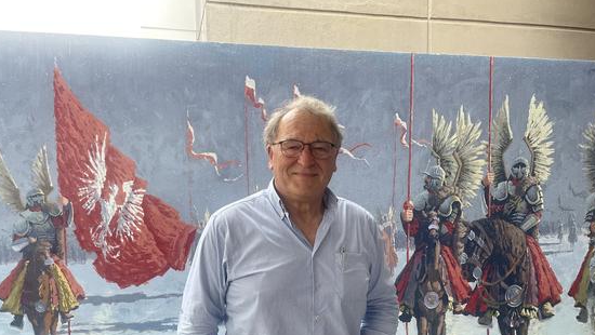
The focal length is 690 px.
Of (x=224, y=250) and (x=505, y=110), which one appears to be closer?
(x=224, y=250)

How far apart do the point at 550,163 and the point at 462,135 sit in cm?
45

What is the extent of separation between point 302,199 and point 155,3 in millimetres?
3020

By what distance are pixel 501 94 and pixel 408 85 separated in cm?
44

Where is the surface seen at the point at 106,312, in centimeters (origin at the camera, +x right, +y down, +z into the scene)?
(-72, 55, 263)

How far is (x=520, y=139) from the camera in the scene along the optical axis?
9.89 ft

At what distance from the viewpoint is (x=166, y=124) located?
2.66 meters

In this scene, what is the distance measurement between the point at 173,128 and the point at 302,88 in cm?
54

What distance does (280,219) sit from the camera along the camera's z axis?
1680 millimetres

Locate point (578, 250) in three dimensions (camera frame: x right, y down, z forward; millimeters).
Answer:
(1279, 377, 3108)

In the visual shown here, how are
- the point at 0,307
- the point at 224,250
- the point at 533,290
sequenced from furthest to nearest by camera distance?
the point at 533,290
the point at 0,307
the point at 224,250

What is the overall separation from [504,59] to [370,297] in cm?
157

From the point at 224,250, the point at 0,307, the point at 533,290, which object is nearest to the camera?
the point at 224,250

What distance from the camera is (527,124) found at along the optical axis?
3015 millimetres

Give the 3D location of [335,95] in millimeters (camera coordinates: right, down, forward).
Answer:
(157, -293, 2813)

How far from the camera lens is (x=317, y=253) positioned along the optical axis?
1672mm

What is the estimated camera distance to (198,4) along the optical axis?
4114 millimetres

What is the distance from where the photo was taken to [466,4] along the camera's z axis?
152 inches

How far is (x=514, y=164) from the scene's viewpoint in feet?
9.93

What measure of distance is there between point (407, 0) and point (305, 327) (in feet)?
8.35

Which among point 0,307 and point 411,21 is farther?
point 411,21

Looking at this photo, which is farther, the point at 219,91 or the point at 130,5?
the point at 130,5

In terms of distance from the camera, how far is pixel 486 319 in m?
3.03
